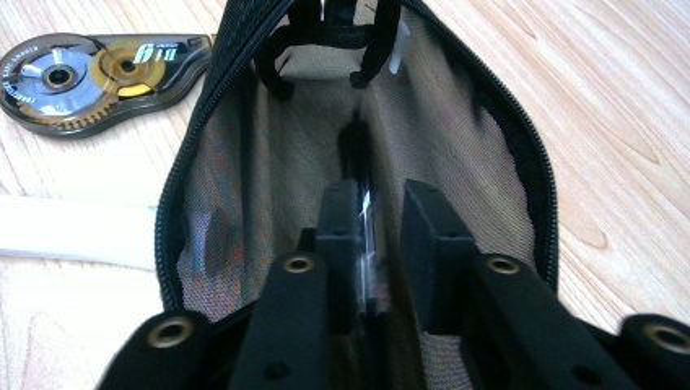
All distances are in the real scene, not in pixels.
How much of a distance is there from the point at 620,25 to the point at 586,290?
0.183 m

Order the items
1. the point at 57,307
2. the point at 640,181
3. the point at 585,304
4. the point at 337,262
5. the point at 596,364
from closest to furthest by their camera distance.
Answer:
the point at 596,364 < the point at 337,262 < the point at 57,307 < the point at 585,304 < the point at 640,181

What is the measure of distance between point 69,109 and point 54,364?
0.333 feet

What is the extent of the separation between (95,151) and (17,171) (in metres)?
0.030

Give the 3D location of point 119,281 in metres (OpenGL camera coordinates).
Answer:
(-0.088, -0.034, -0.138)

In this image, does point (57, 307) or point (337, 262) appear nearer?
point (337, 262)

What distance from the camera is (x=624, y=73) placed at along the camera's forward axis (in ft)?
0.698

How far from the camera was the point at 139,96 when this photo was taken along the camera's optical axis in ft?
0.515

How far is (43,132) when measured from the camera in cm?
15.1

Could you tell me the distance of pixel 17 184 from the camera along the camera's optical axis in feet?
0.483

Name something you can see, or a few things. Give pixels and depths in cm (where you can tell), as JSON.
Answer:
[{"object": "dark core", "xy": [366, 236]}, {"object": "translucent correction tape dispenser", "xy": [88, 77], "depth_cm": 15.4}, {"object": "white stick", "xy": [72, 233], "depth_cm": 14.2}]

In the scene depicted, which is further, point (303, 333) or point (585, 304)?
point (585, 304)

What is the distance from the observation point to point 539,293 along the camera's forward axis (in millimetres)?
61

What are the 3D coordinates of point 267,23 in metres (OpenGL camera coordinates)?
(-0.021, 0.046, -0.095)

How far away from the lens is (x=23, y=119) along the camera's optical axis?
148 mm

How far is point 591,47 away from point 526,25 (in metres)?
0.043

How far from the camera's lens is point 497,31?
0.214m

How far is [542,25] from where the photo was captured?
0.724ft
